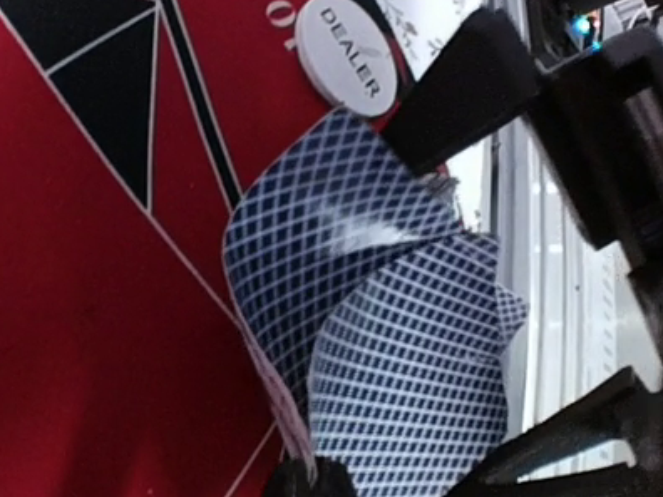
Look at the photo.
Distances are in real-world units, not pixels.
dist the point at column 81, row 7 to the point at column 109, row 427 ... 9.7cm
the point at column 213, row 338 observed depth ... 13.3cm
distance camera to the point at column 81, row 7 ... 12.0cm
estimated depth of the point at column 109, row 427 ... 11.0cm
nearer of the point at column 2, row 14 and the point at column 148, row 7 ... the point at column 2, row 14
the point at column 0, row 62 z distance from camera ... 10.4cm
